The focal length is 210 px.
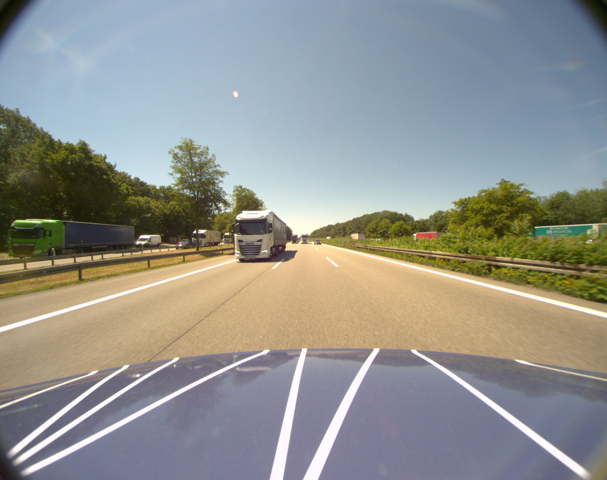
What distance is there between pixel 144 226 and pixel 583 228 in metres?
90.7

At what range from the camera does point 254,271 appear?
37.9ft

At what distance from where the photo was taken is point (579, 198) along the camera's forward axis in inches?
2409

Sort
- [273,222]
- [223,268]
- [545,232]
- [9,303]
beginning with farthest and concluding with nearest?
[545,232] → [273,222] → [223,268] → [9,303]

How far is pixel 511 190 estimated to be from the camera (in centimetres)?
3172

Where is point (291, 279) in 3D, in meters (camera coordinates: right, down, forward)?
(-0.53, 1.53, 8.74)

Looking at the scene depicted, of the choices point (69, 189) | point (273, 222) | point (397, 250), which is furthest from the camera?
point (69, 189)

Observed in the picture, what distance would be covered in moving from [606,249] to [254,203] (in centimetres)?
4621

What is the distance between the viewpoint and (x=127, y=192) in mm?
37932

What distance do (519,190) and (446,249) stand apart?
37183 millimetres

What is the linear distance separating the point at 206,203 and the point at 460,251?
2684cm

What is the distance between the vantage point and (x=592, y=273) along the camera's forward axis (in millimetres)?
5021

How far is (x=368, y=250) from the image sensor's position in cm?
2206

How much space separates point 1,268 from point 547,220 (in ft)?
328

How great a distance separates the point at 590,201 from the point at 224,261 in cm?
9730

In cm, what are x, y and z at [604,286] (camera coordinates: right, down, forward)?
(654, 95, 466)

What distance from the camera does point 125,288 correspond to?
805 centimetres

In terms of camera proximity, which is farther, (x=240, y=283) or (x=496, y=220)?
(x=496, y=220)

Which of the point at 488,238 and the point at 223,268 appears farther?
the point at 223,268

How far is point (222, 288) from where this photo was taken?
7.63 m

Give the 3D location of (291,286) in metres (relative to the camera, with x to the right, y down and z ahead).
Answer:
(-0.46, 1.56, 7.50)

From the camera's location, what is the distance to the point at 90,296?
6930 millimetres
